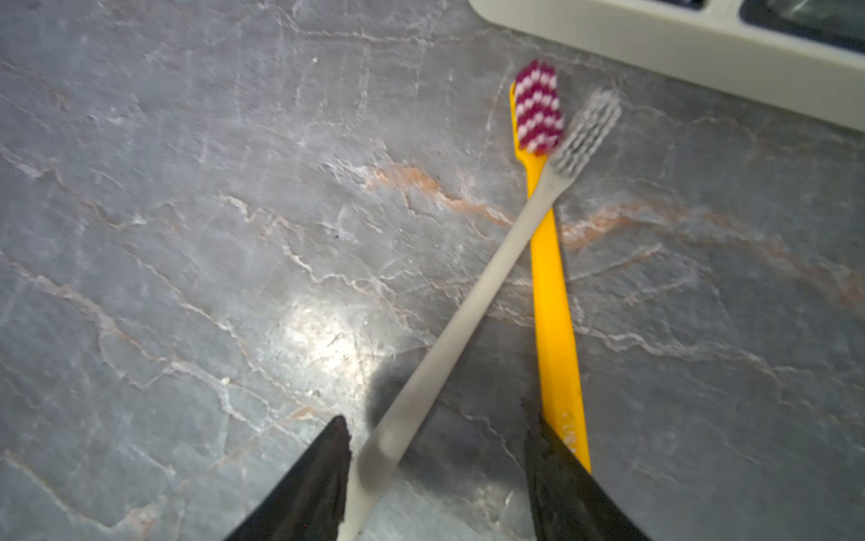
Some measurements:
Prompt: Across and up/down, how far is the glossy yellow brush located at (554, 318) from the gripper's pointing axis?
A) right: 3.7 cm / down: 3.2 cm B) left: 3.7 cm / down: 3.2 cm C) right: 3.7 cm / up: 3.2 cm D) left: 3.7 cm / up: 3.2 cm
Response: C

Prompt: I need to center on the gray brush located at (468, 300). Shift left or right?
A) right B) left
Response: A

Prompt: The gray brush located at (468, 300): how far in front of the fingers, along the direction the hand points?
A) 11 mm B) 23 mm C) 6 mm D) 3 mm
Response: B

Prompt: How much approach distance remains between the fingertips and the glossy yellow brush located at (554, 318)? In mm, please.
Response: 15 mm

